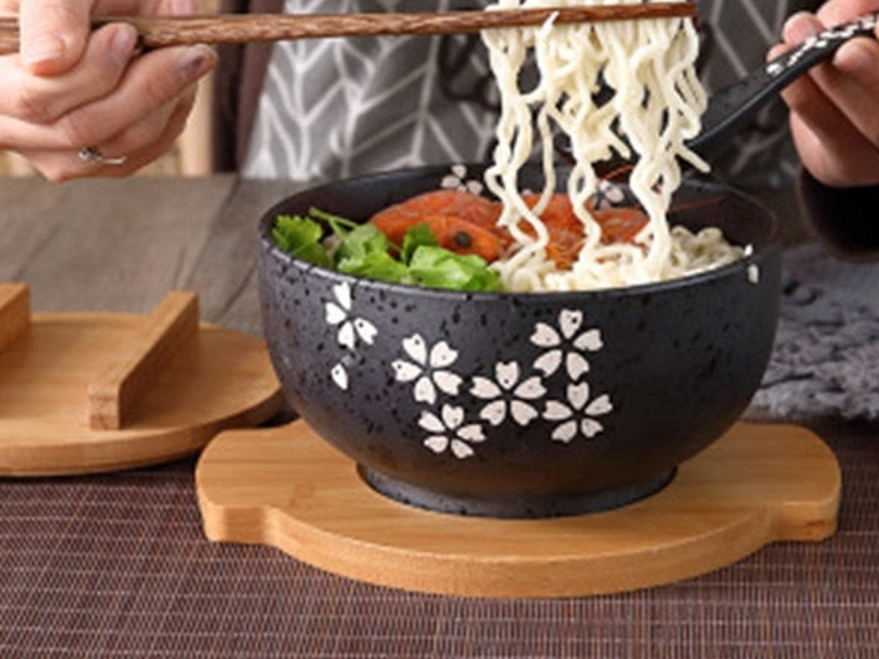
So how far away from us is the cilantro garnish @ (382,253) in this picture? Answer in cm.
About 96.3 cm
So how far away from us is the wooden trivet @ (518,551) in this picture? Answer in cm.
About 92.5 cm
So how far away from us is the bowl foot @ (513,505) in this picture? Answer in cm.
About 95.4 cm
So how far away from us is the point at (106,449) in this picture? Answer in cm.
About 100.5 cm
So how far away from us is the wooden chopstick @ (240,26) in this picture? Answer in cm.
About 97.8 cm
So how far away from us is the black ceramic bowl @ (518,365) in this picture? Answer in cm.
About 91.6 cm
